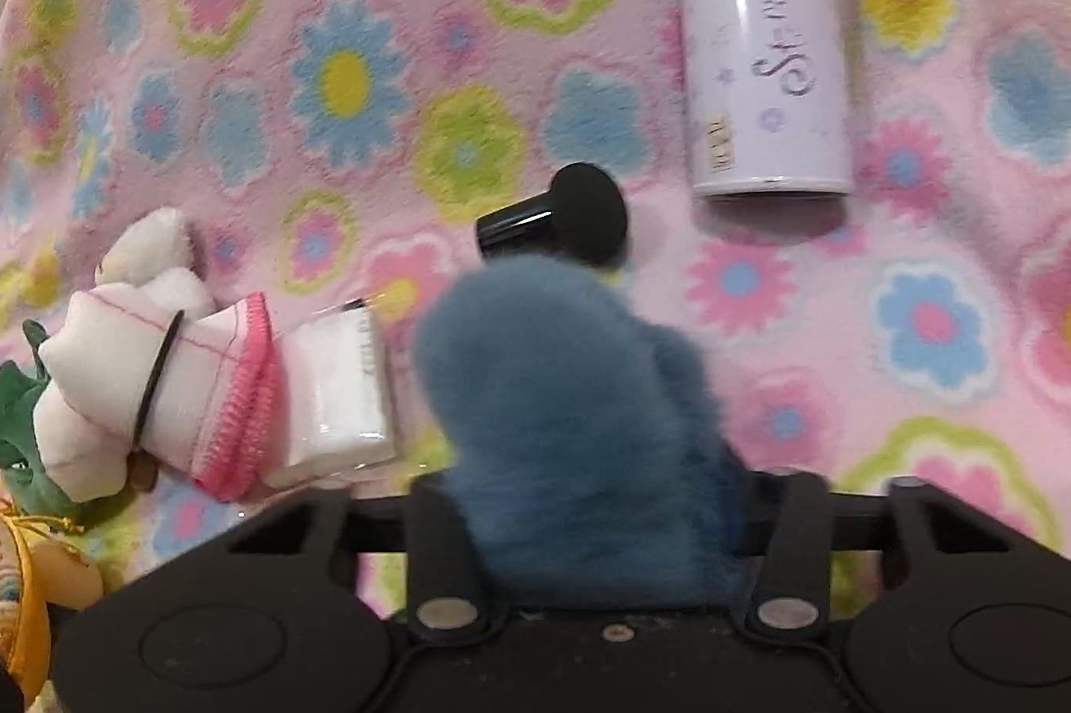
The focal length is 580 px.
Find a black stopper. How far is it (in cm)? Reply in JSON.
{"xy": [559, 217], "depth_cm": 20.5}
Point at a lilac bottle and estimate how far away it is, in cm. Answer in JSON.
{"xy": [762, 26], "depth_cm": 18.1}
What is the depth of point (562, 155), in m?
0.238
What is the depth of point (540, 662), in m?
0.050
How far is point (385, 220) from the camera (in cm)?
24.4
